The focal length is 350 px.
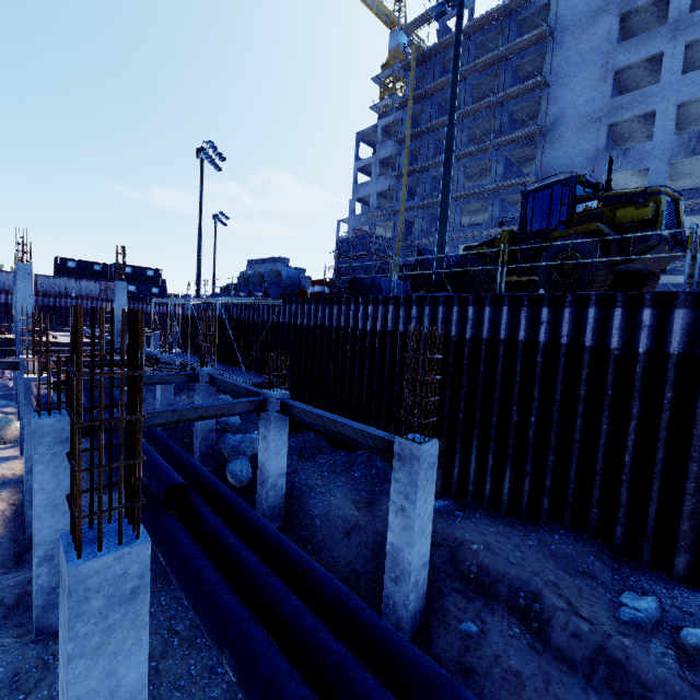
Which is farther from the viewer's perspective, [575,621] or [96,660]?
[575,621]

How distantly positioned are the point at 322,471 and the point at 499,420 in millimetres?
6660

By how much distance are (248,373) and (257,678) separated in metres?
15.2

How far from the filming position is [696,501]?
23.0ft

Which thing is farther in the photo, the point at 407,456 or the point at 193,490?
the point at 193,490

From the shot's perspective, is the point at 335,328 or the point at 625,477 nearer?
the point at 625,477

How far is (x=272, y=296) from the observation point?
19031 millimetres

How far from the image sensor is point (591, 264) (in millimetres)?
9844

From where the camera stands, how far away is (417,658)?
524 centimetres

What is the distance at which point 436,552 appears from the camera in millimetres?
8422

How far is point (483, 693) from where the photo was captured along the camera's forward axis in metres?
5.77

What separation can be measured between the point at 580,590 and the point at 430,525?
10.9 feet

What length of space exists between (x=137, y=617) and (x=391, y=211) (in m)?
42.9

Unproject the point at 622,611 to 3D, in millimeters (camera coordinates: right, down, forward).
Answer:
(4974, 4774, 6379)

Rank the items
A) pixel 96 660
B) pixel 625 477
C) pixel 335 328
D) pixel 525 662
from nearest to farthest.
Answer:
pixel 96 660 → pixel 525 662 → pixel 625 477 → pixel 335 328

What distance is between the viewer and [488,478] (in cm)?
998

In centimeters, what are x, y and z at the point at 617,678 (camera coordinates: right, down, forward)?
(422, 519, 553)

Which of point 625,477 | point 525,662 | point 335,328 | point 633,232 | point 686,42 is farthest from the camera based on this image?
point 686,42

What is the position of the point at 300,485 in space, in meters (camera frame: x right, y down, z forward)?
(-1.71, 4.65, 12.05)

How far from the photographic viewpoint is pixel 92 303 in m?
43.0

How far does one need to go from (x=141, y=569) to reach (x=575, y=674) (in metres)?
6.96

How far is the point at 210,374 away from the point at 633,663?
1312cm

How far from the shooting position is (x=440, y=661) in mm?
6281
